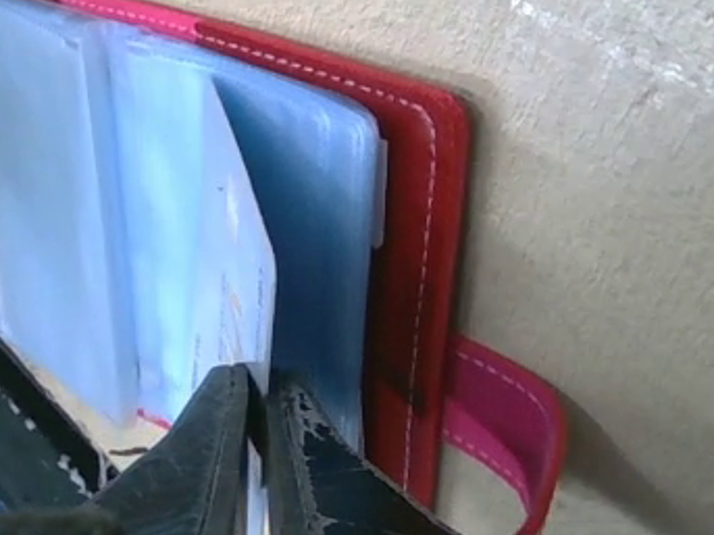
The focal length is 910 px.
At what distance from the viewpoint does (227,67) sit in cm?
15.2

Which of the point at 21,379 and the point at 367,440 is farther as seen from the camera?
the point at 21,379

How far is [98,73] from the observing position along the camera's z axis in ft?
0.572

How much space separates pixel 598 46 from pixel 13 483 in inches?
10.28

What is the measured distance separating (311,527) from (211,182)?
3.59 inches

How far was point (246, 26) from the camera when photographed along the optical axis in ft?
0.508

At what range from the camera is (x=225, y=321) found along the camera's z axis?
0.165 meters

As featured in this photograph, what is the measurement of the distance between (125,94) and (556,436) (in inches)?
3.99

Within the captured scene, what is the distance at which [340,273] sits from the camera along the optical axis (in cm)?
14.6

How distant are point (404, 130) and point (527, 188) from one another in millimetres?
19

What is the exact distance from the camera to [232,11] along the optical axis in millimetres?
156

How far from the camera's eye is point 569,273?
0.131 m

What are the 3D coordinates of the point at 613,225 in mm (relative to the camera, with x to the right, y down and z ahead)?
(34, -6, 124)

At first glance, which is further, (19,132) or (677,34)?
(19,132)

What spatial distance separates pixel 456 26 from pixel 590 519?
7.8cm

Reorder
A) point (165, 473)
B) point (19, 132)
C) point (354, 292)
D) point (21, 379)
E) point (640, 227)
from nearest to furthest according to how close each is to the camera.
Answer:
point (165, 473) → point (640, 227) → point (354, 292) → point (19, 132) → point (21, 379)

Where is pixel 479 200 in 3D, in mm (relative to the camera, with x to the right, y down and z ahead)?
(18, -10, 137)

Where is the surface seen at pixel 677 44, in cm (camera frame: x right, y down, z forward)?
(3.8, -2.6, 10.9)

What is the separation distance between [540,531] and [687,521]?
2.1 cm

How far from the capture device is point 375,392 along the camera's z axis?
15.7cm

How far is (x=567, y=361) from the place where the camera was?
0.450ft

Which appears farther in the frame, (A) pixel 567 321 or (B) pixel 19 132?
(B) pixel 19 132

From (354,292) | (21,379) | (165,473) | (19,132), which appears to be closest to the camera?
(165,473)
